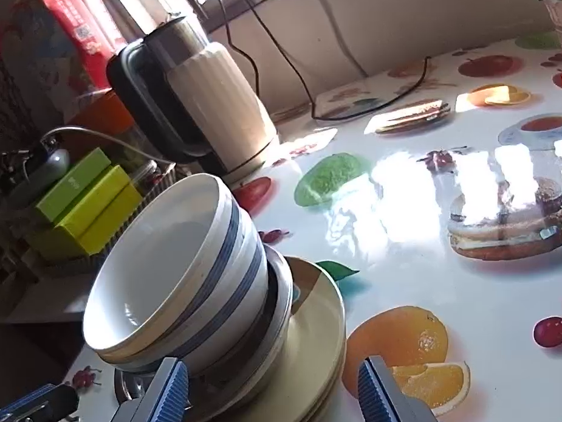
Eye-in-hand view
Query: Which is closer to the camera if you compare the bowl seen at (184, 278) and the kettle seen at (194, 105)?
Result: bowl
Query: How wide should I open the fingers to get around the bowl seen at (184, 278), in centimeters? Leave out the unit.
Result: 9.5
